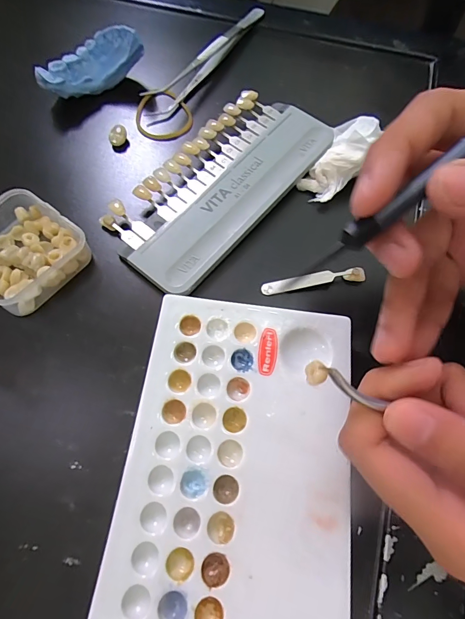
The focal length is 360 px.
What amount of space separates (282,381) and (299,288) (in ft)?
0.179

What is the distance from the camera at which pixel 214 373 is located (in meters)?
0.163

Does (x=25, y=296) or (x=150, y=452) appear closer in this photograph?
(x=150, y=452)

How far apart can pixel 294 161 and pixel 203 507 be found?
19.2 centimetres

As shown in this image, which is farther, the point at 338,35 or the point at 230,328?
the point at 338,35

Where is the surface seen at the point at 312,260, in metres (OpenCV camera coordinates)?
(0.045, -0.027, 0.199)

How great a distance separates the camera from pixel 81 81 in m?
0.239

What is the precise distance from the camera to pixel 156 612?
5.01 inches

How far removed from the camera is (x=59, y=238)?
7.54 inches

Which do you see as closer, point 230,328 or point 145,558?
point 145,558

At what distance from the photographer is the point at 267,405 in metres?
0.158

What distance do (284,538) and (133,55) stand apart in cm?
28.9

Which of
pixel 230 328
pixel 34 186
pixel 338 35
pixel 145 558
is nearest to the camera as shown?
pixel 145 558

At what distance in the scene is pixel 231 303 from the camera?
0.582 feet

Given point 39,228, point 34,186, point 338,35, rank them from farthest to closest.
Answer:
1. point 34,186
2. point 338,35
3. point 39,228

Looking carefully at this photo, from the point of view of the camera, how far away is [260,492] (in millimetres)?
143

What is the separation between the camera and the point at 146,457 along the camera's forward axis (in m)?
0.148

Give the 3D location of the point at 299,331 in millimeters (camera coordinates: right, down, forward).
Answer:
(33, 11, 173)

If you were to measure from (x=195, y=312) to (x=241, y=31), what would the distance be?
0.778 ft

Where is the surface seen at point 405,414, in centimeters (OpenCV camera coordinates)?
(5.6, 3.4, 11.5)

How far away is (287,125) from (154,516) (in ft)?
0.748

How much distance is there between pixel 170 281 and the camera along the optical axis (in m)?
0.187

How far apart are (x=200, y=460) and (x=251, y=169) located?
0.536ft
